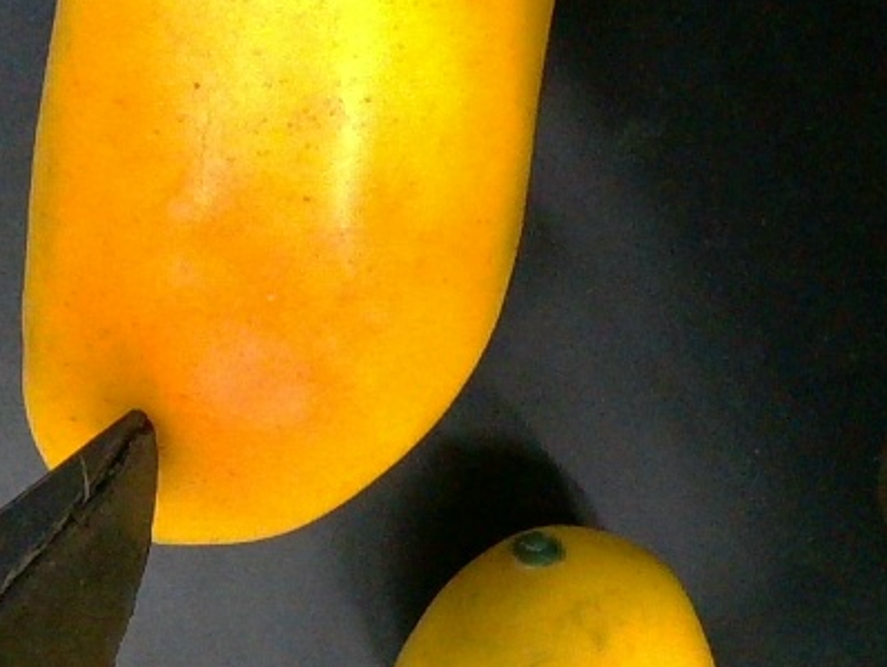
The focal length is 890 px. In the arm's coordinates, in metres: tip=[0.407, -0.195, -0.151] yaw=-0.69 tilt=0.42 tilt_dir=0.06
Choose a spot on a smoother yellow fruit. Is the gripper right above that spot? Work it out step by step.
Smoother yellow fruit: pixel (560, 654)
Where the gripper would land: (475, 406)
Offset right in the picture ~ 0.016 m
Offset up in the picture ~ -0.044 m
Picture right, in the arm's axes = (cos(yaw), sin(yaw)) = (cos(-0.69), sin(-0.69)) = (0.771, -0.637)
Picture up, in the arm's axes = (-sin(yaw), cos(yaw)) = (0.637, 0.771)
Move = offset right * picture right + offset up * picture up = 0.016 * (0.771, -0.637) + (-0.044) * (0.637, 0.771) = (-0.016, -0.044) m
Target = tip + move = (0.407, -0.195) + (-0.016, -0.044) = (0.391, -0.239) m
Length of the move = sqrt((-0.016)**2 + (-0.044)**2) = 0.047 m
Lined up (within 0.02 m)? 0.047 >= 0.02, so no
